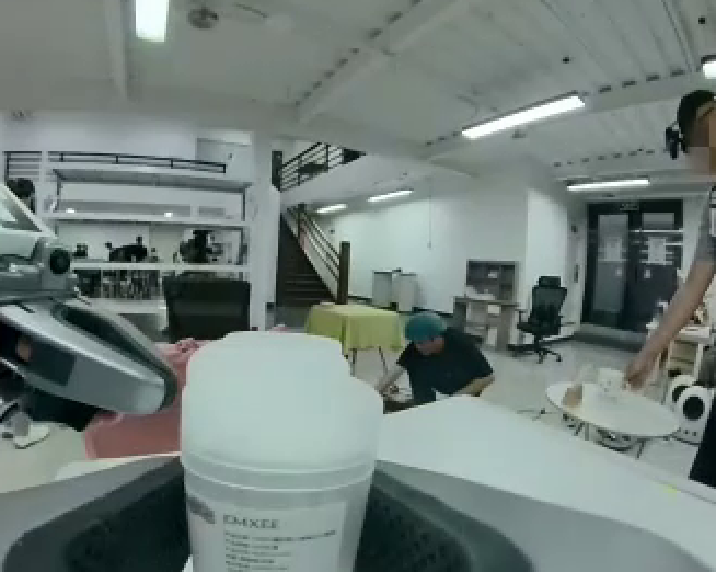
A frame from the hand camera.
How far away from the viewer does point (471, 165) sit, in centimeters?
538.4 cm
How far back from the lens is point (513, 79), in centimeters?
305.8 cm
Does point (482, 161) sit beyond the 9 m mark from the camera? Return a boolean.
False
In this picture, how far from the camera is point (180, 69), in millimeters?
2696 mm
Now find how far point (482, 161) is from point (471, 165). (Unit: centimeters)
19.8 cm
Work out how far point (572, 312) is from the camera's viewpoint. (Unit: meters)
6.073 m
